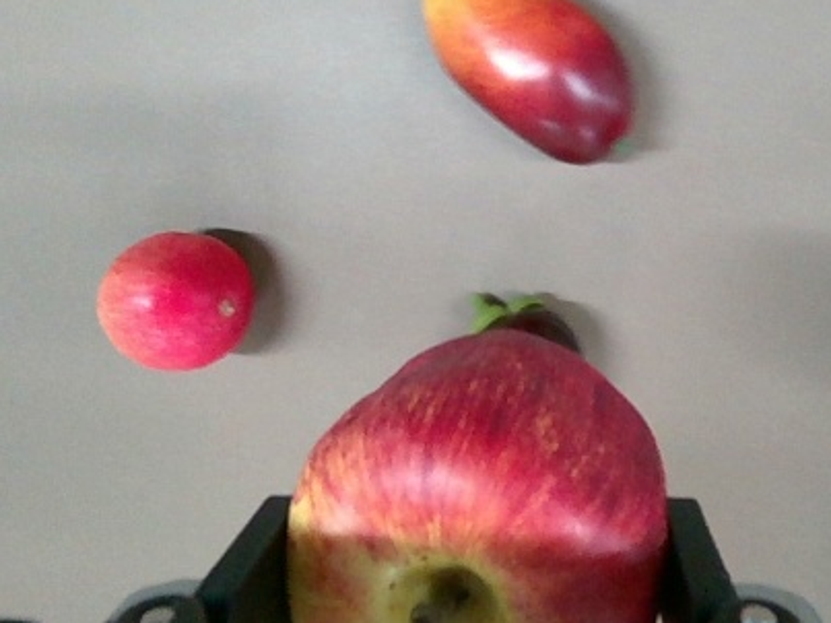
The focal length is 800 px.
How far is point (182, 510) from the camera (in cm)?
52.1
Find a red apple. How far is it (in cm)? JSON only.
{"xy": [178, 291], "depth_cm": 41.5}
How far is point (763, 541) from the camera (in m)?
0.429
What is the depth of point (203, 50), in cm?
44.6
